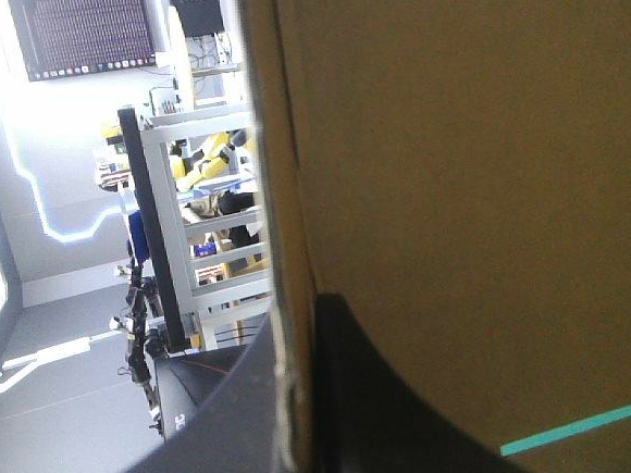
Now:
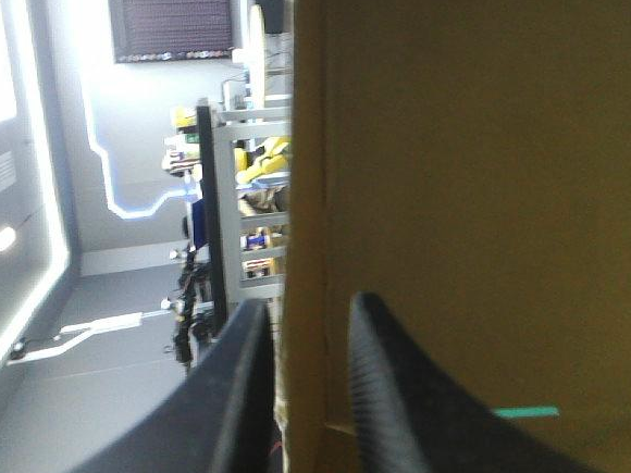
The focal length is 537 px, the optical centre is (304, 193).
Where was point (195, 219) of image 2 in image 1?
[134, 231]
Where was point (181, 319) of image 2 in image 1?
[132, 337]
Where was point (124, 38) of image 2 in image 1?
[36, 55]
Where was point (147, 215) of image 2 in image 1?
[86, 237]
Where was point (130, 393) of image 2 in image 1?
[89, 424]
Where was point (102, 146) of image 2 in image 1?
[29, 169]
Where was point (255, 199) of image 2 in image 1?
[199, 208]
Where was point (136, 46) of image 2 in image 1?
[50, 61]
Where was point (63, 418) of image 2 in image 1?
[19, 461]
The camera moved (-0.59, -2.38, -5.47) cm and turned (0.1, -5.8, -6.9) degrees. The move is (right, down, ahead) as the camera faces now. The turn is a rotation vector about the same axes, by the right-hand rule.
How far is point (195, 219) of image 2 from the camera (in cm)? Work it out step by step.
In image 1: (134, 231)
Lens distortion: small
With the camera's turn undone = (134, 231) rotated by (-0.1, 5.8, 6.9) degrees = (189, 214)
Parallax in x = 189 - 195 = -6 px, too small to triangulate
Depth by eye ≈ 216.0 cm
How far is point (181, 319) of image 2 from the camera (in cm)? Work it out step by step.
In image 1: (132, 337)
Lens distortion: small
With the camera's turn undone = (132, 337) rotated by (-0.1, 5.8, 6.9) degrees = (175, 316)
Parallax in x = 175 - 181 = -6 px, too small to triangulate
Depth by eye ≈ 202.4 cm
